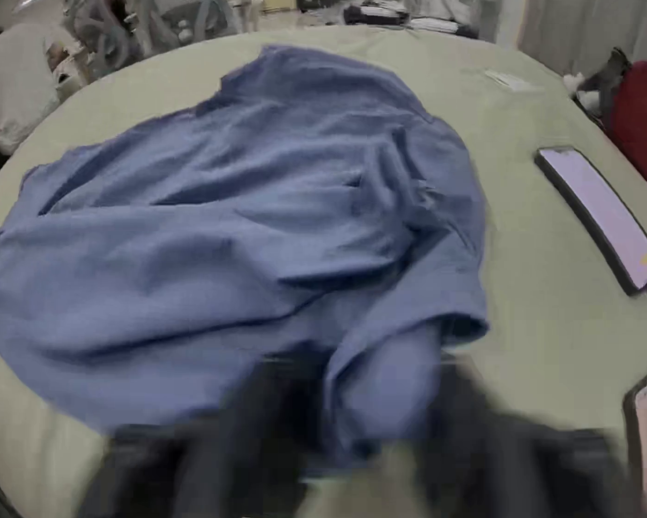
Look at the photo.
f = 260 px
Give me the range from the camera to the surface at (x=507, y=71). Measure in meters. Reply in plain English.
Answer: The camera is separated from the surface at (x=507, y=71) by 0.325 m.
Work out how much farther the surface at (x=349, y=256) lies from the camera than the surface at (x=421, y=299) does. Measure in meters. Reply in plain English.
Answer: The extra depth of the surface at (x=349, y=256) over the surface at (x=421, y=299) is 0.025 m.
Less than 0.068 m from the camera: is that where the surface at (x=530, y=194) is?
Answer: no
